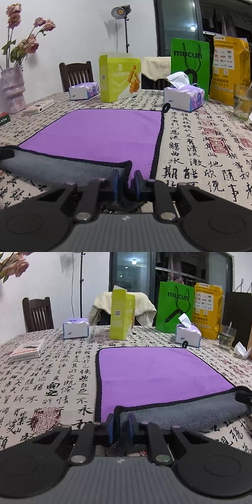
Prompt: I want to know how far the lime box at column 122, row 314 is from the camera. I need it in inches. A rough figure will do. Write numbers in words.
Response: Eighteen inches.

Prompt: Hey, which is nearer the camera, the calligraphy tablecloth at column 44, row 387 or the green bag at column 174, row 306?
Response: The calligraphy tablecloth.

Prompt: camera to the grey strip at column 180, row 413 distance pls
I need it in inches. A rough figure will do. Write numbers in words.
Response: Seven inches.

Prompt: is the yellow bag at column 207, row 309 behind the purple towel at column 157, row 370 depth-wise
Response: Yes.

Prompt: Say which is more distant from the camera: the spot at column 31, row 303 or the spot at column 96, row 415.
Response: The spot at column 31, row 303.

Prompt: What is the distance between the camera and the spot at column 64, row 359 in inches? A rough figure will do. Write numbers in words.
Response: Fourteen inches.

